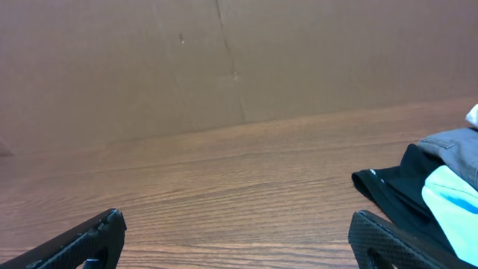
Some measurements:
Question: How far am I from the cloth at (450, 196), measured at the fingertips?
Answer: 301 mm.

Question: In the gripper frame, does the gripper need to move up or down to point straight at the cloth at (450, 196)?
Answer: Down.

